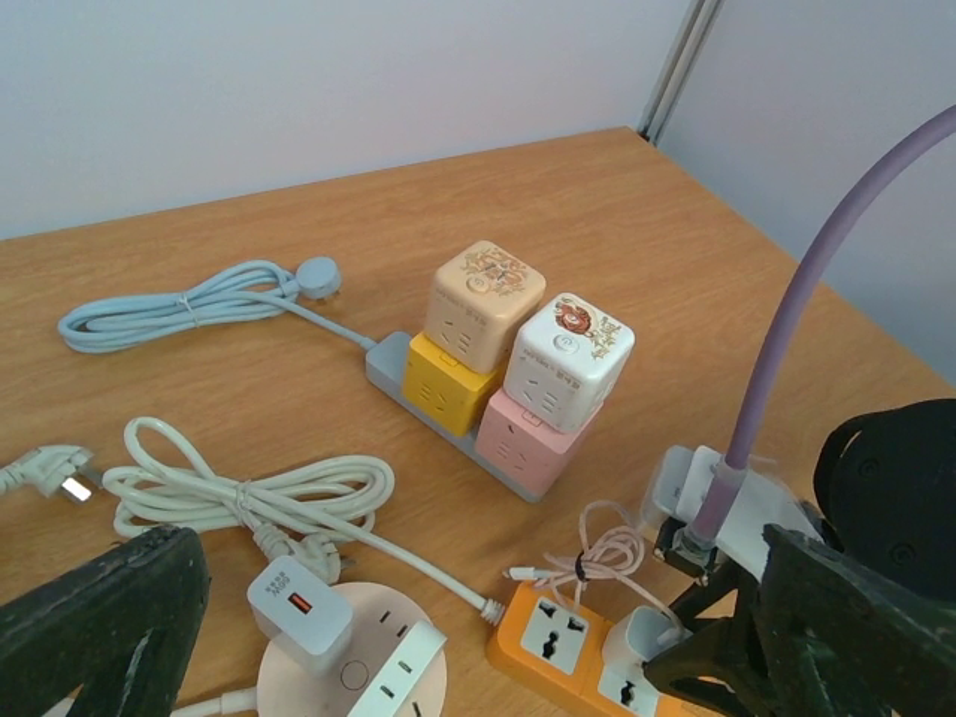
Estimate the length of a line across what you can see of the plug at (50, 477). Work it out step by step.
Physical size ~ 3.0 cm
Endpoints: (50, 445), (50, 495)
Apparent size = 495 - 445 = 50 px
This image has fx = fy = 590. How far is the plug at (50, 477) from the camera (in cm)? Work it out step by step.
Depth = focal length * physical size / apparent size = 590 * 3.0 / 50 = 35.4 cm
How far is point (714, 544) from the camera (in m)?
0.23
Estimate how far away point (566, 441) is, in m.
0.36
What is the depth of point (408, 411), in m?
0.46
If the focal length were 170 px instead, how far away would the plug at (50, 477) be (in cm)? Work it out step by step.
Depth = focal length * physical size / apparent size = 170 * 3.0 / 50 = 10.2 cm
